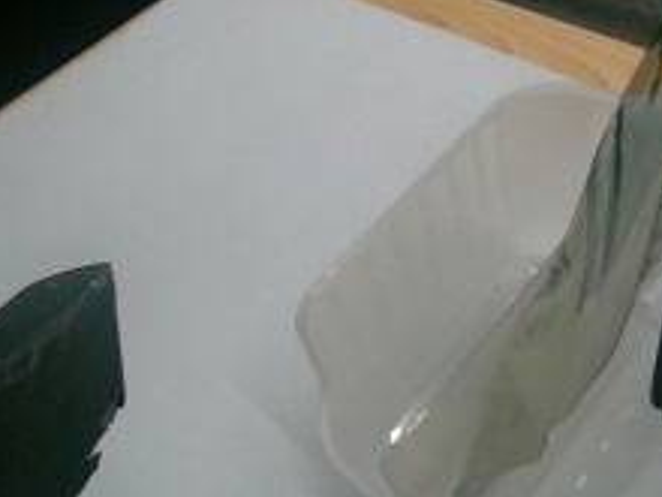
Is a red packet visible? No.
Is the packet more than 7 cm from where the picture was taken? Yes.
Give me the direct distance from point (543, 492) to point (64, 70). Roughly 41.8 cm.
